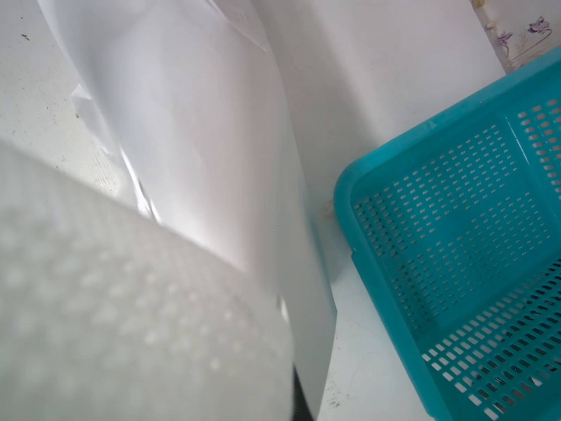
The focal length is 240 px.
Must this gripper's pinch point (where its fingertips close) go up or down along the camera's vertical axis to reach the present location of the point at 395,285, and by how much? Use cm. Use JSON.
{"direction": "down", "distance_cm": 3.9}

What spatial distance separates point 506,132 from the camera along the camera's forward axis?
0.359 m

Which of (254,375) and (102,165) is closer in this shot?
(254,375)

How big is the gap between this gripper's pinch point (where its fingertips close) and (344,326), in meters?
0.240

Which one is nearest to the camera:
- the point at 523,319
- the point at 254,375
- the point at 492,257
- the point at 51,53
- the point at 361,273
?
the point at 254,375

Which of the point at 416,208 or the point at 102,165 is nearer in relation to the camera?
the point at 102,165

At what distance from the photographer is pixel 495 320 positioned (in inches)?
12.27

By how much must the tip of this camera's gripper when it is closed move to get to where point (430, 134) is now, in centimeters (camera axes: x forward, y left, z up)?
(11.8, -13.4, 11.1)

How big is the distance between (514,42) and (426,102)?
0.598 feet

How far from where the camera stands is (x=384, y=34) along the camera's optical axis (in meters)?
0.333

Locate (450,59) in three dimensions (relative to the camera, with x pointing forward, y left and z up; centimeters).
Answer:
(35.0, -23.5, 19.8)

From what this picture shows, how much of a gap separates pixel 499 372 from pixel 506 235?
0.172m

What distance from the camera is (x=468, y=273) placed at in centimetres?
33.6

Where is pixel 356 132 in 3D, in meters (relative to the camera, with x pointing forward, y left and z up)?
(0.318, -0.097, 0.095)

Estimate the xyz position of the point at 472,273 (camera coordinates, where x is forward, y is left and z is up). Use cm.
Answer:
(33.6, -25.2, -7.8)

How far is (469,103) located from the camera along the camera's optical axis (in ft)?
0.732

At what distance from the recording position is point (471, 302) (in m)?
0.331

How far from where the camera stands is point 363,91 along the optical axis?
12.71 inches

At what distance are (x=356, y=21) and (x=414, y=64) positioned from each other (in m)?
0.097

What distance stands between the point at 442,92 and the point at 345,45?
0.148 meters

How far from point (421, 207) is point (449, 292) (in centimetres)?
10.9

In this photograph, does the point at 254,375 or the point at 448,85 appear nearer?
the point at 254,375

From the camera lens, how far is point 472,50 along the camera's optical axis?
35.7 cm

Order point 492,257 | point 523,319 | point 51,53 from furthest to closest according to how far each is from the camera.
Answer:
point 492,257 → point 523,319 → point 51,53

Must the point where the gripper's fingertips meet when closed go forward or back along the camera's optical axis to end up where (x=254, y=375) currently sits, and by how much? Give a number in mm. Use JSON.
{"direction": "back", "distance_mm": 24}

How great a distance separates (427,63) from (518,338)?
33.3cm

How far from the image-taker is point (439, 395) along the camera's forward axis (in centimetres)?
20.6
